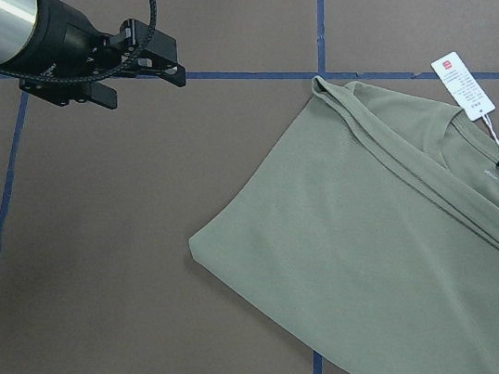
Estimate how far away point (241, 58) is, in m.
0.90
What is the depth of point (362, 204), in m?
0.83
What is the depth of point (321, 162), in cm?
83.7
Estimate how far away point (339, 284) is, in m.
0.78
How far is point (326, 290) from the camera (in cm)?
77.7
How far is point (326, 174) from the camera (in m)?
0.83
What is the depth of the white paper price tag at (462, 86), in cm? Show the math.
Edges: (440, 55), (484, 116)
Physical size ≈ 10.3 cm
Size in the image = √((484 − 440)² + (116 − 55)²) = 75 px
Focal length ≈ 650 px
Depth = focal length × physical size / size in the image = 650 × 10.3 / 75 = 89.3 cm
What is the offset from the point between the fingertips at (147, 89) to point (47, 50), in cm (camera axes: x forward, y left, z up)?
-15.5, 3.6, 1.7
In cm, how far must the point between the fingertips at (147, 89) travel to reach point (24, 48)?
17.5
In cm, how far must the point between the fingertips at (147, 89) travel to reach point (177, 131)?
18.4
